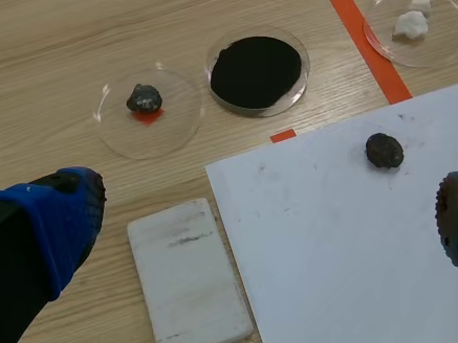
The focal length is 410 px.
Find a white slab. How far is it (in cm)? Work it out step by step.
Position in the image: (189, 277)
Edge pixels: (144, 295), (232, 264)
Span in pixels = sqrt((232 - 144)^2 + (295 - 264)^2) = 93 px
Actual span ≈ 6.3 cm
Distance = focal length * actual span / span in pixels = 410 * 6.3 / 93 = 27.8 cm
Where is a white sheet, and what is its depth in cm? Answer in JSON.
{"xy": [390, 277], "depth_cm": 28.2}
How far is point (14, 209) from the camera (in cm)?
8.0
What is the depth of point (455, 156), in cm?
31.4
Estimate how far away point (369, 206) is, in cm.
30.3
